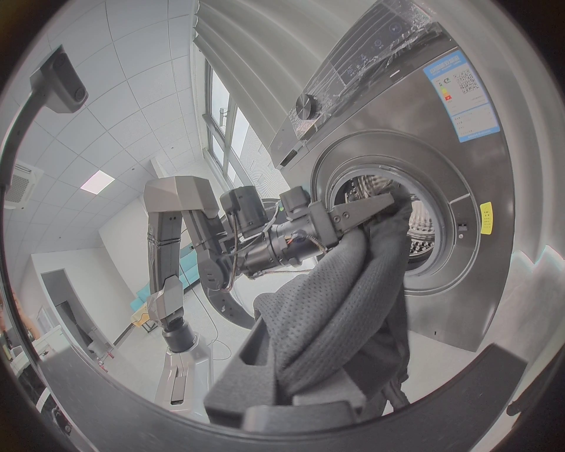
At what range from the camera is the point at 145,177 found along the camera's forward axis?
275.2cm

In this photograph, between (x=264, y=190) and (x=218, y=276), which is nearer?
(x=218, y=276)

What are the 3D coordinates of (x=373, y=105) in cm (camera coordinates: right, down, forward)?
(14.6, -19.4, 18.3)

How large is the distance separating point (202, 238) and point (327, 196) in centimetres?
35.6

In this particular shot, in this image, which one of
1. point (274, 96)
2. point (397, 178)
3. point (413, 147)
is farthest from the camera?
point (274, 96)

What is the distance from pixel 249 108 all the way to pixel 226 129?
4.745 feet

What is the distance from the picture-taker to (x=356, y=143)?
0.26m

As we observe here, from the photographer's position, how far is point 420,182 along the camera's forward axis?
7.99 inches

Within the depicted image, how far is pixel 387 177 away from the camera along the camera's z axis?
0.25 m

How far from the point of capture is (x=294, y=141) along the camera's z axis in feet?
1.27

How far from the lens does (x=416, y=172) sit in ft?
0.66

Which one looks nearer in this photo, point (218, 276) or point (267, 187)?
point (218, 276)

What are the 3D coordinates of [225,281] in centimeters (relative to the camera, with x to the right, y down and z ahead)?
(-8.6, 8.4, 21.3)

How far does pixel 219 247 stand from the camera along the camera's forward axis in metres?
0.23

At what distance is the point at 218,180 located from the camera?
3.79 metres

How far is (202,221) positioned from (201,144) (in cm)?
407.2

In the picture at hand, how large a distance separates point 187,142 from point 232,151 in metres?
1.33

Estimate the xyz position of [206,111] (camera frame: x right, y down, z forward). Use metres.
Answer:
(-1.480, -2.211, 2.333)

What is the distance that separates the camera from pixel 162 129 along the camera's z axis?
2018 mm

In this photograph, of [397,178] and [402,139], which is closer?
[402,139]

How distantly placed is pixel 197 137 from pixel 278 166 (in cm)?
356.7

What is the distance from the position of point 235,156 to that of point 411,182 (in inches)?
116.17

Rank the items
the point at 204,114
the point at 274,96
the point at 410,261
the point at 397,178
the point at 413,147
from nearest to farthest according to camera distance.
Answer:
the point at 413,147 → the point at 397,178 → the point at 410,261 → the point at 274,96 → the point at 204,114
